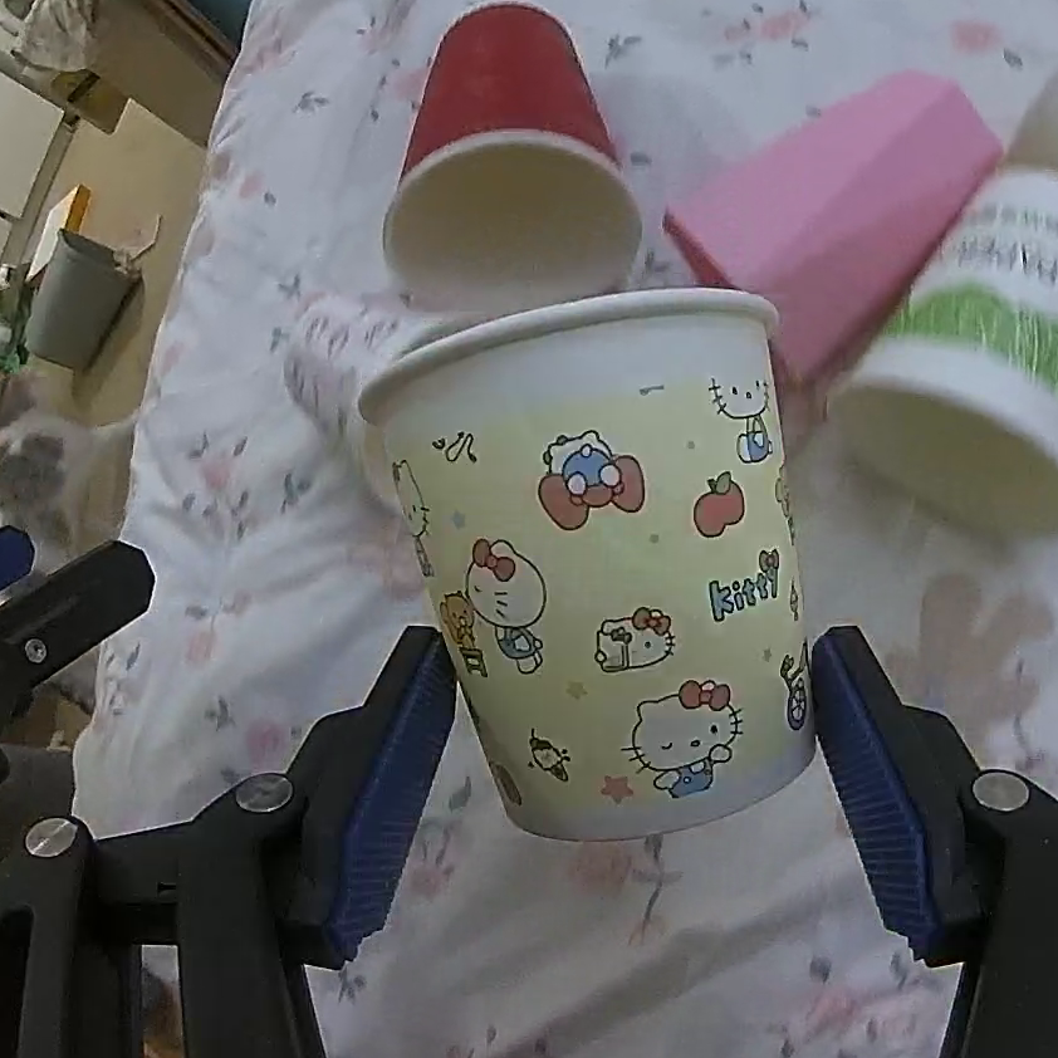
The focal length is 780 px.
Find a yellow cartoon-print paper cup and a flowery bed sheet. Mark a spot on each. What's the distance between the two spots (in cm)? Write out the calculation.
Yellow cartoon-print paper cup: at (589, 480), depth ≈ 9.3 cm
Flowery bed sheet: at (646, 997), depth ≈ 18.4 cm
Offset in the image plane ≈ 15.6 cm
Depth offset = 18.4 − 9.3 = 9.1 cm
Total distance = √(offset in the image plane² + depth offset²) = √(15.6² + 9.1²) = 18.1 cm
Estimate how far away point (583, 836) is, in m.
0.097
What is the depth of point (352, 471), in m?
0.296
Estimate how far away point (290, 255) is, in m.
0.358
